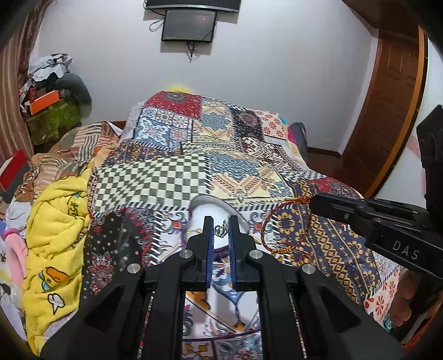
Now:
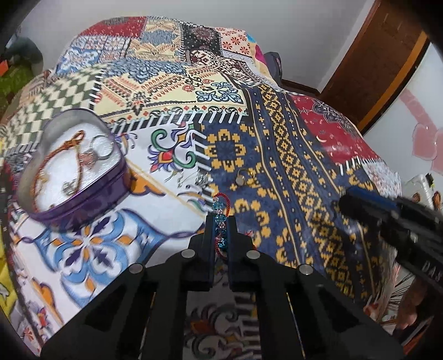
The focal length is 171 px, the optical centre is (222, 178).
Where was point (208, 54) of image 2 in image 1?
[255, 141]
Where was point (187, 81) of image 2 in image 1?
[262, 182]
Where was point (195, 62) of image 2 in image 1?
[246, 148]
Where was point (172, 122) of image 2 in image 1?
[260, 209]
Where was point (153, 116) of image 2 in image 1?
[250, 205]
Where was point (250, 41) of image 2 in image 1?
[283, 123]
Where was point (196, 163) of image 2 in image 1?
[272, 230]
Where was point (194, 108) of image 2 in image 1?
[270, 201]
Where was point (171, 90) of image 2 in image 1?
[256, 189]
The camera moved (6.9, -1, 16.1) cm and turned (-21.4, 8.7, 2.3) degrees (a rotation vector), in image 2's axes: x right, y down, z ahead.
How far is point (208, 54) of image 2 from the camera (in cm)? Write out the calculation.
In image 1: (255, 141)
Lens distortion: too large to triangulate
Estimated depth ~ 42.5 cm
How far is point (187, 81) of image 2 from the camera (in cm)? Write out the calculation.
In image 1: (262, 182)
Lens distortion: too large to triangulate
Estimated depth ~ 17.5 cm
